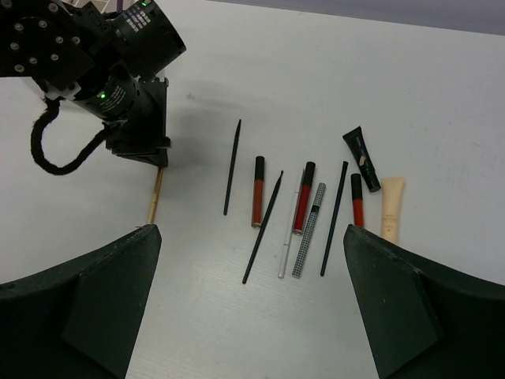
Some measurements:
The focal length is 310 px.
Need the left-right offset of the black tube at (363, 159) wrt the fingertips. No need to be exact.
149 millimeters to the right

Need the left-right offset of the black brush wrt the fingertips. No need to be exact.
17 millimeters to the right

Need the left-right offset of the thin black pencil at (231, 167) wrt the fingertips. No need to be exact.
27 millimeters to the left

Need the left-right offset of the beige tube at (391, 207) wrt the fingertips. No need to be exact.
174 millimeters to the right

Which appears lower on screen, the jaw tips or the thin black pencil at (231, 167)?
the jaw tips

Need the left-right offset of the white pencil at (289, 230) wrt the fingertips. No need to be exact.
50 millimeters to the right

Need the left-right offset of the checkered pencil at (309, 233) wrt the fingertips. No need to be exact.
73 millimeters to the right

